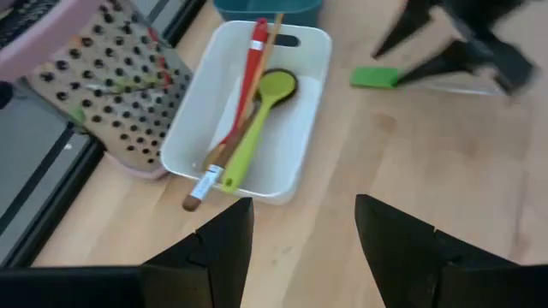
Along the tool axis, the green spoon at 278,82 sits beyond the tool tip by 10.4 inches.
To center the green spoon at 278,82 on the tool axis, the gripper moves 0.3 inches to the left and 1.0 inches up.
